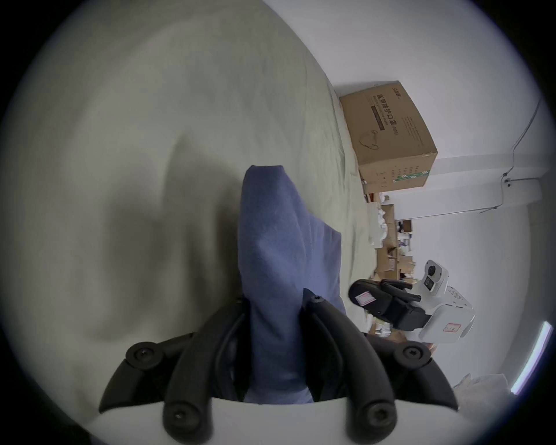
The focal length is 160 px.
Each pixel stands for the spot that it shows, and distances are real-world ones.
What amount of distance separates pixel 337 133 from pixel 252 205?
530 mm

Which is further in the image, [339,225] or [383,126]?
[383,126]

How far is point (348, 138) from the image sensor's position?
2.376 ft

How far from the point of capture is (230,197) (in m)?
0.118

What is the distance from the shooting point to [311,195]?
0.234m

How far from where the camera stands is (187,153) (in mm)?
91

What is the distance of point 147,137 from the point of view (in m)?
0.068

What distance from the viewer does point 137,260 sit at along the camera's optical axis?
0.063 meters

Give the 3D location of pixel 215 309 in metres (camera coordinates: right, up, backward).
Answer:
(-0.042, -0.059, -0.097)

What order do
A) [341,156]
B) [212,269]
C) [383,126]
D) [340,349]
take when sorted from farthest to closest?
[383,126] > [341,156] > [212,269] > [340,349]

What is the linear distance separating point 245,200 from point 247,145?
7.3cm

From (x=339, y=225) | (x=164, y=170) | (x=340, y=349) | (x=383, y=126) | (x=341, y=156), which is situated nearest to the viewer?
(x=340, y=349)

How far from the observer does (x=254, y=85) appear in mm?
151

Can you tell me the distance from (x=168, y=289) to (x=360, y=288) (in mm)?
208

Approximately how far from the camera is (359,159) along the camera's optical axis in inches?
31.86

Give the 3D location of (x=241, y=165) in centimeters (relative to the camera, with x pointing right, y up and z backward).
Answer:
(-3.1, 4.8, -13.0)

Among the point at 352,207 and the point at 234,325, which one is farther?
the point at 352,207

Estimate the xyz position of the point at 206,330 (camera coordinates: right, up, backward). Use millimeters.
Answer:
(-32, -49, -60)

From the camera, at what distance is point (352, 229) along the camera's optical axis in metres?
0.438

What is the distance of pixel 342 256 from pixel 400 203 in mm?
2972

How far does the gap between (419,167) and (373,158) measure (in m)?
0.319

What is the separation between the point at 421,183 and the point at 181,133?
4.537 ft
